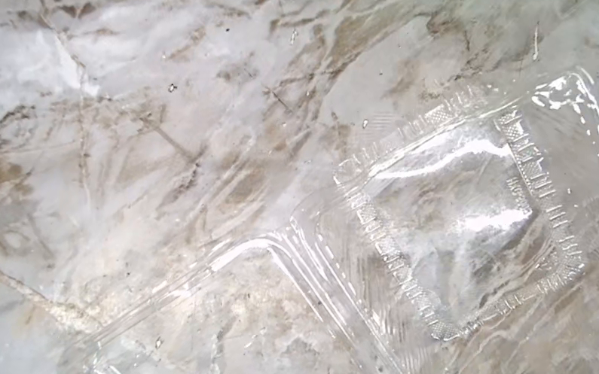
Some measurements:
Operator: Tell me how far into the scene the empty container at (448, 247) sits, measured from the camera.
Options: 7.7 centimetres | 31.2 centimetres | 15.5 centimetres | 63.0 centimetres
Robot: 31.2 centimetres
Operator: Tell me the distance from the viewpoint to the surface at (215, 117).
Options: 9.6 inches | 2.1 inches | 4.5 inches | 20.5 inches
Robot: 9.6 inches
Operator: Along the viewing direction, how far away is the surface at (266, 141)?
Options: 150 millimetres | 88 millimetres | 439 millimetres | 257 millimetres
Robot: 257 millimetres
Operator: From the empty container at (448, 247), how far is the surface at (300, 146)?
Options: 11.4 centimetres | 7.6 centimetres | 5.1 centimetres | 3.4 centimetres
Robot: 11.4 centimetres
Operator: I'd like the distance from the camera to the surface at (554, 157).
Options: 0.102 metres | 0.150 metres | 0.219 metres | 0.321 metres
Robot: 0.321 metres
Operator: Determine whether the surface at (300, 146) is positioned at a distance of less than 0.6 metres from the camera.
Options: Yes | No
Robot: Yes
